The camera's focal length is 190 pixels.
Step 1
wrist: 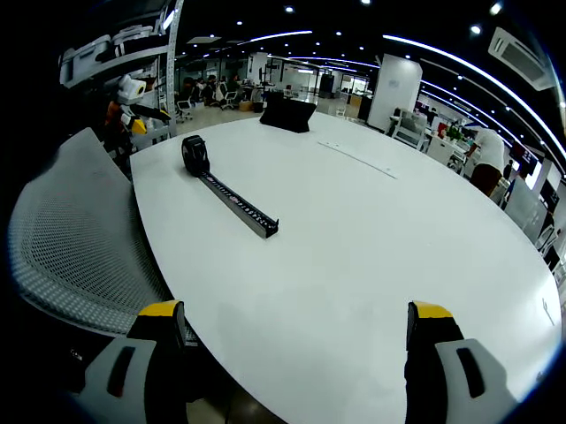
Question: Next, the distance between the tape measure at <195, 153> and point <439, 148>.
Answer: Approximately 131 inches.

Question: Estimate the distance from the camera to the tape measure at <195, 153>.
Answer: Approximately 14 inches.

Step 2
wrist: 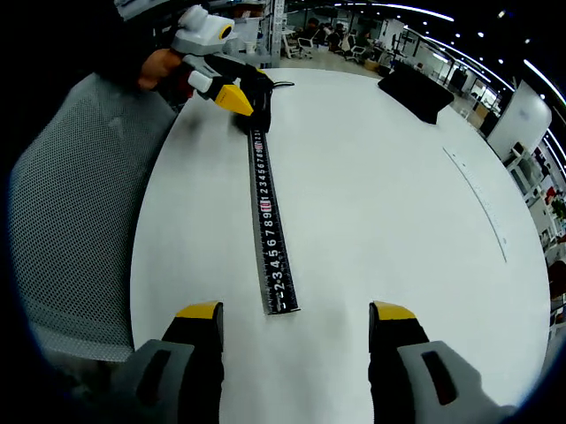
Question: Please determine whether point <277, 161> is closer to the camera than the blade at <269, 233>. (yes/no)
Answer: No.

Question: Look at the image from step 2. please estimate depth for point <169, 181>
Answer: Approximately 8 inches.

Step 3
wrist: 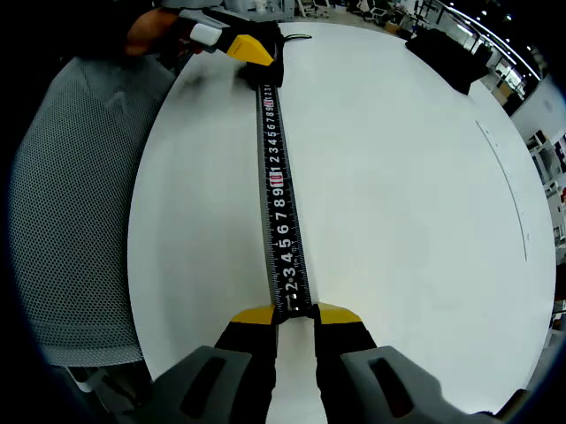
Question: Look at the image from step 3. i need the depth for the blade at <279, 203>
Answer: Approximately 5 inches.

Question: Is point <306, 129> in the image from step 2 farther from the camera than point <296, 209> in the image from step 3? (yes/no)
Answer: Yes.

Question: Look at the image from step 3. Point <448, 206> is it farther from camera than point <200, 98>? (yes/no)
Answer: No.

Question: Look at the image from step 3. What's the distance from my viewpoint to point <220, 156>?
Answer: Approximately 7 inches.

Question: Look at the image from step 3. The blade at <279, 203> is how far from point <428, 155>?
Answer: Approximately 7 inches.

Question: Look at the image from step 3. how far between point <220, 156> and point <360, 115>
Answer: Approximately 6 inches.

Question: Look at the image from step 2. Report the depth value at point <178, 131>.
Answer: Approximately 11 inches.

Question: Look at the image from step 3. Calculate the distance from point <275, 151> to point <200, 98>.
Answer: Approximately 6 inches.

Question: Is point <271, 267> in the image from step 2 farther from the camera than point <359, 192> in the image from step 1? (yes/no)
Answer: No.

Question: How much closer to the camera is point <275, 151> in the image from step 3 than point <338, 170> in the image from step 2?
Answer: 3 inches.

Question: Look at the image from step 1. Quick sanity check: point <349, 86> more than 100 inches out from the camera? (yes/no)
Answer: Yes.

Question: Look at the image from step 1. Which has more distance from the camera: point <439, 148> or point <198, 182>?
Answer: Point <439, 148>.

